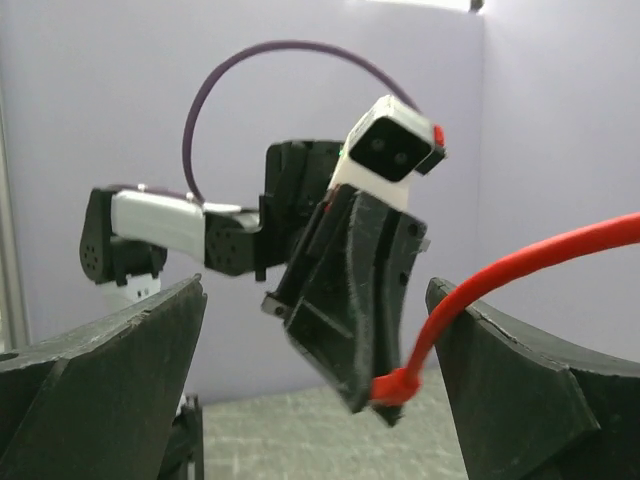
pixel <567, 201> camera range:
0.800 metres
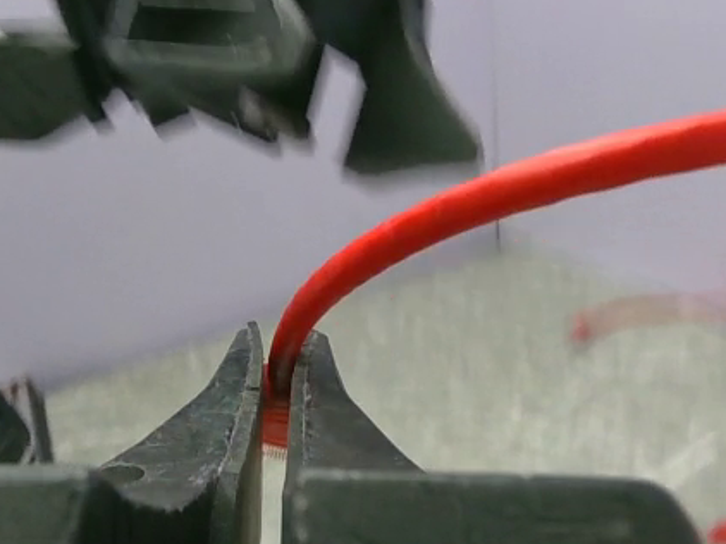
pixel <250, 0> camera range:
0.206 metres
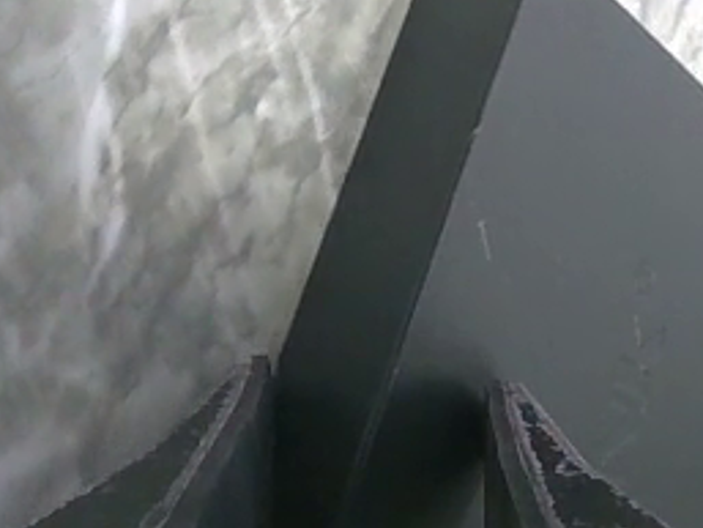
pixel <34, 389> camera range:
0.136 metres
